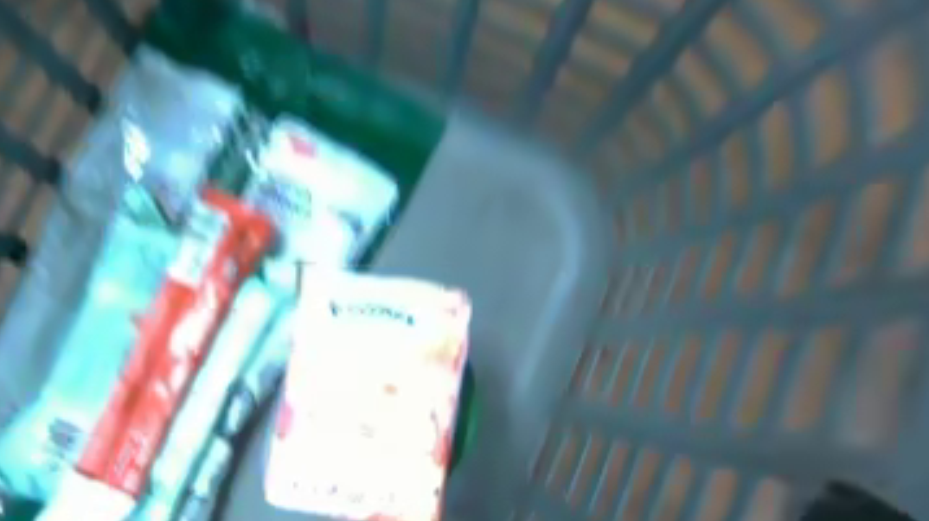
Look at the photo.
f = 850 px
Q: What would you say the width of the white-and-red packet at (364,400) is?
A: 5.1 centimeters.
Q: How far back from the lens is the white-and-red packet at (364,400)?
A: 24.7 centimeters.
